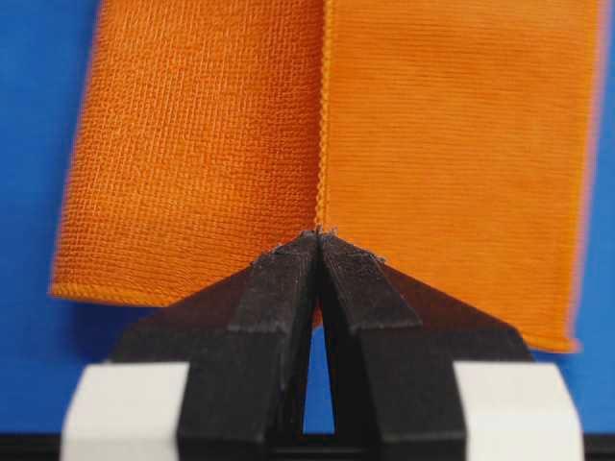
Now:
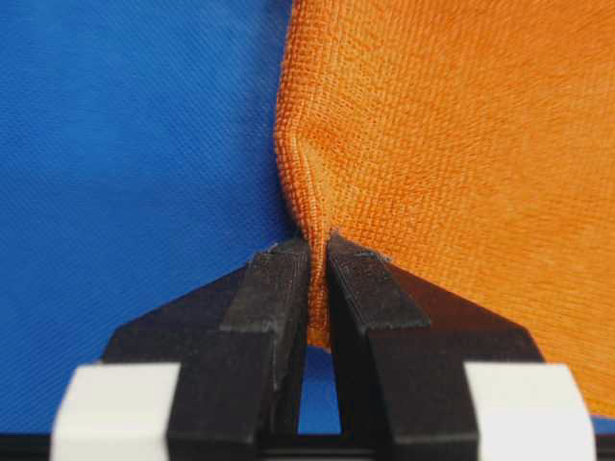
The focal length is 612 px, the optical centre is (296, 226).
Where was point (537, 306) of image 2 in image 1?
hidden
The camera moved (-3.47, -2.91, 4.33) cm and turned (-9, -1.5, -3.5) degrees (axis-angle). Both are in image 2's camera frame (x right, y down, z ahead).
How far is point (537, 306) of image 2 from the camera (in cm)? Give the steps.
In image 1: hidden, so can't triangulate
Depth ≈ 16.5 cm
